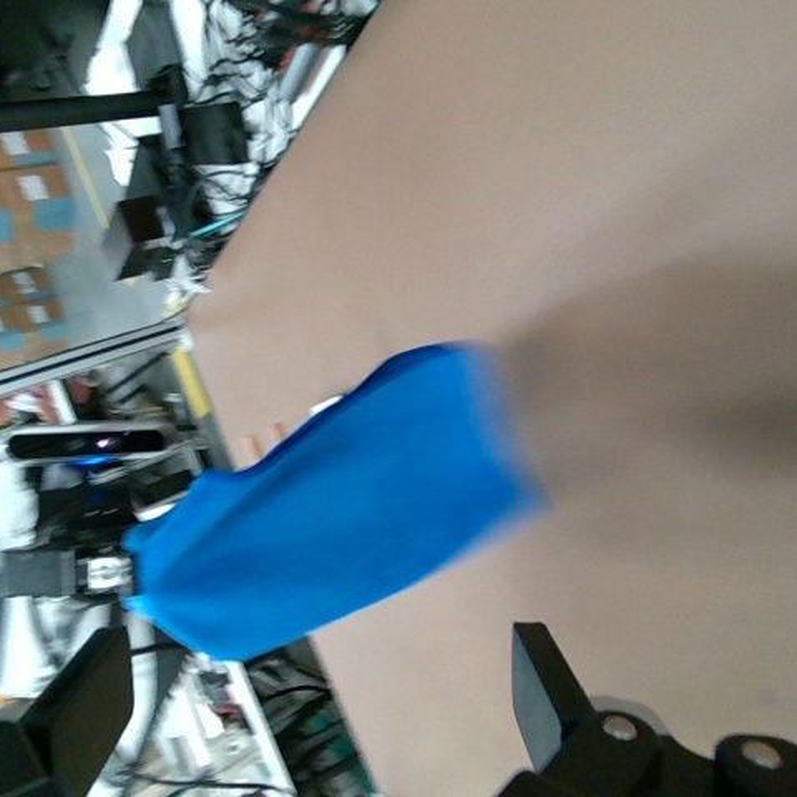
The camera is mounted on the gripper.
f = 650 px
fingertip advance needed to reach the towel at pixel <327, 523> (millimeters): 183
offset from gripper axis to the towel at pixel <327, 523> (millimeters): left by 7, down by 28
